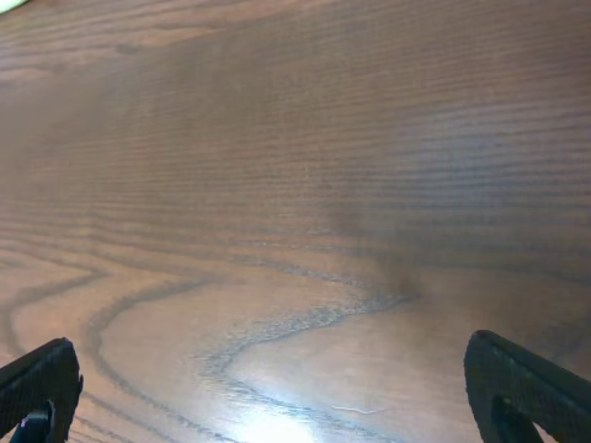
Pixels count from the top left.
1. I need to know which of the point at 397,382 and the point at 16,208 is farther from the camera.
the point at 16,208
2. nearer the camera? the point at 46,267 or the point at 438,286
the point at 438,286
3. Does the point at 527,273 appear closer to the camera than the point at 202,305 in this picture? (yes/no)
yes
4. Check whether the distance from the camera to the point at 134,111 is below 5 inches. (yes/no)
no
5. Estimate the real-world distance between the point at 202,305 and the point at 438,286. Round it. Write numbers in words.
five inches
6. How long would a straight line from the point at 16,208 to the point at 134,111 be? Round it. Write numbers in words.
five inches
